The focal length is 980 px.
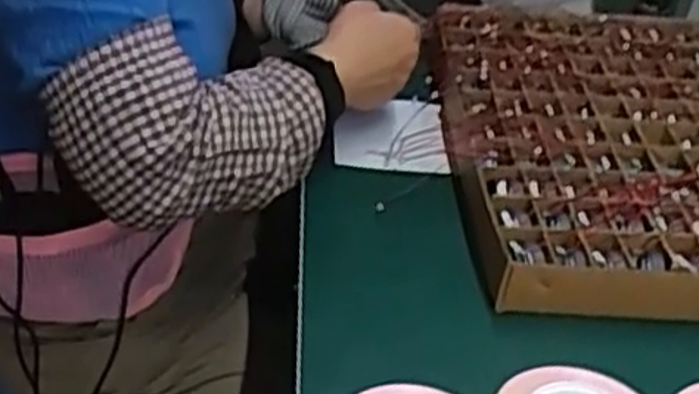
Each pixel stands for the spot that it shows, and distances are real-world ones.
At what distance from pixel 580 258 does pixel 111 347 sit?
39.4 centimetres

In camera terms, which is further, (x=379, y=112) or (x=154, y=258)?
(x=379, y=112)

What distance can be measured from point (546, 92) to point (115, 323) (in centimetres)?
42.6

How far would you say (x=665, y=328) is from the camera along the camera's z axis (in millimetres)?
687

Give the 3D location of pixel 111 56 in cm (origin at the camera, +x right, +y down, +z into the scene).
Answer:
(-15.7, -9.2, 63.7)

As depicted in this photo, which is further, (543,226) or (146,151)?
(543,226)

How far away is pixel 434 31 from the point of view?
972 mm

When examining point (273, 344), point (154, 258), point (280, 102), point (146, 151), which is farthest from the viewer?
point (273, 344)

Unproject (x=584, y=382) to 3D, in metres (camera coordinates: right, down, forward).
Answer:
(0.148, 0.119, 0.630)

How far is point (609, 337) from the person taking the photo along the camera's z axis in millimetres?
673

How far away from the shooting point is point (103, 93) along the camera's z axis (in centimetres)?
63.3

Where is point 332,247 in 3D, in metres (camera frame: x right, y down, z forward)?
(-0.014, 0.038, 0.743)

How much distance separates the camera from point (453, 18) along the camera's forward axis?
0.993m

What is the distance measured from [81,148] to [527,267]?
0.310 m

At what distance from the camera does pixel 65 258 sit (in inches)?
30.59

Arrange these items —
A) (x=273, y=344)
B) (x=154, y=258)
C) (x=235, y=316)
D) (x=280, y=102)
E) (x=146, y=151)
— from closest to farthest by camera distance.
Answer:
(x=146, y=151), (x=280, y=102), (x=154, y=258), (x=235, y=316), (x=273, y=344)

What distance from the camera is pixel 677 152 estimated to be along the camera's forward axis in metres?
0.821

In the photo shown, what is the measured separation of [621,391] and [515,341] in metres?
0.075

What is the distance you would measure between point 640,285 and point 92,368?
17.87 inches

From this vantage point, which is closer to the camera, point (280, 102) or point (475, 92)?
point (280, 102)

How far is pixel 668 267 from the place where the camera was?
0.685 metres

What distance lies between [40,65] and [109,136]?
0.068 metres

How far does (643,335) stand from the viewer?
2.223 ft
